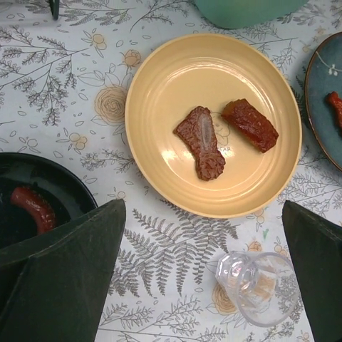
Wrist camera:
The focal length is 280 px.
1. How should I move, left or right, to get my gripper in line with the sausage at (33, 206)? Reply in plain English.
Left for the sausage at (33, 206).
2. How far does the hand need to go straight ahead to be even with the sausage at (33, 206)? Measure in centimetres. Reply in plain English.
That'd be 4.6 centimetres.
